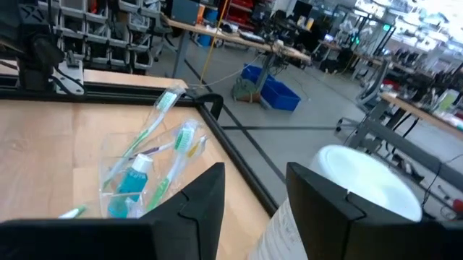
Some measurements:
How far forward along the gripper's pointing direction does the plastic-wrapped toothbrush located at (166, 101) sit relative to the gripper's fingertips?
Close to 22.4 cm.

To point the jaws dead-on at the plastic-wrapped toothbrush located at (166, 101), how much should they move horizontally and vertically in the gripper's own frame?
Go 10.3 cm left and 2.0 cm down.

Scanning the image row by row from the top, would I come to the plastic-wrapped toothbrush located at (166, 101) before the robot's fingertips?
Yes.

